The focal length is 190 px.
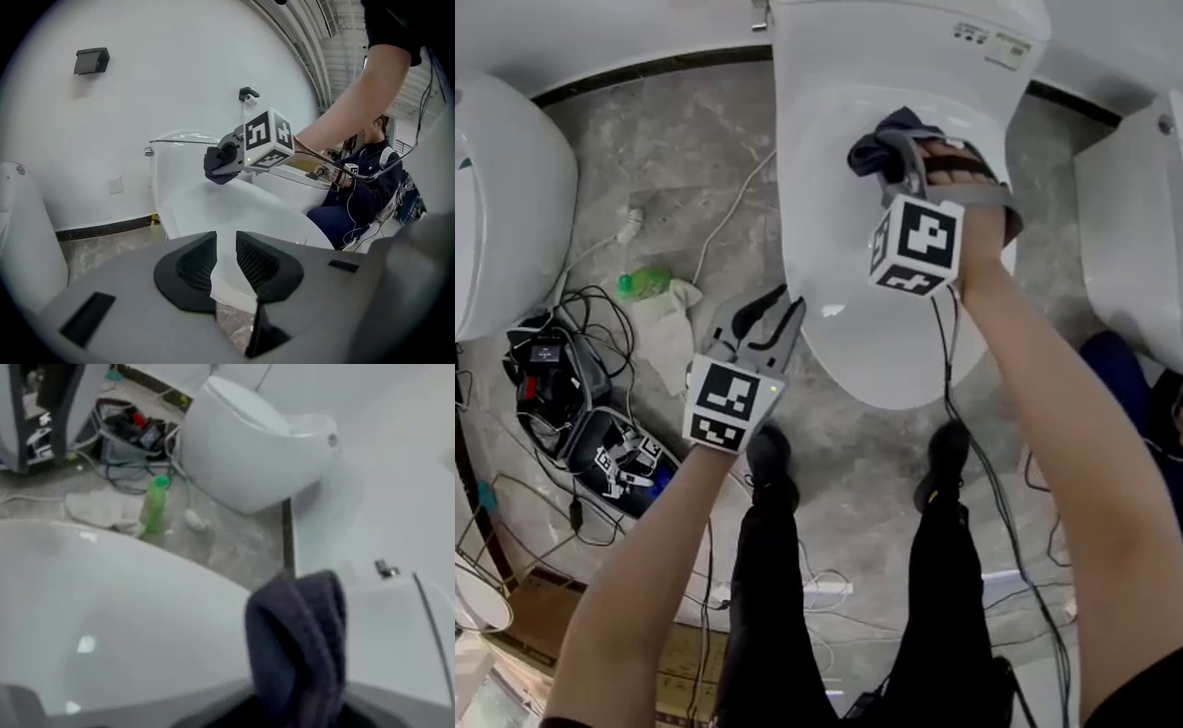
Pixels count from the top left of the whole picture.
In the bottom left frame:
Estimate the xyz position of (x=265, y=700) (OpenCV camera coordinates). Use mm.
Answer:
(13, 67, 66)

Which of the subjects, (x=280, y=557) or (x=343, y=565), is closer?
(x=343, y=565)

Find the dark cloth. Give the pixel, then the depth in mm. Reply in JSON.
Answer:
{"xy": [294, 638], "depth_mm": 60}

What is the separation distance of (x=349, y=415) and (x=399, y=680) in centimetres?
155.5

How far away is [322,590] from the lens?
0.214ft

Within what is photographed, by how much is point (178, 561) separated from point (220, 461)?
721mm

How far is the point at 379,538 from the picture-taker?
20.82 inches

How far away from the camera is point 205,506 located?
0.928 m

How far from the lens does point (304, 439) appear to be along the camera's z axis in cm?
64.7

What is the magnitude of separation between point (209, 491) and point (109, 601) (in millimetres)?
856

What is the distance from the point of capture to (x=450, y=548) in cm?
29.5

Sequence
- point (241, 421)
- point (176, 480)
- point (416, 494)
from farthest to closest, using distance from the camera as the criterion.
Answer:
point (176, 480)
point (241, 421)
point (416, 494)

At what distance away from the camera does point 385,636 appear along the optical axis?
157 mm

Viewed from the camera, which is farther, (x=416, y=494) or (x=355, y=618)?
(x=416, y=494)

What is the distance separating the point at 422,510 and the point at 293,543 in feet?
2.077

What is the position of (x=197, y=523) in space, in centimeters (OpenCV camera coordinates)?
(-12.1, -9.1, 80.1)

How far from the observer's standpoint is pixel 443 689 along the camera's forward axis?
0.077m

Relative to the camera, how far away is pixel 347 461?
2.929 ft
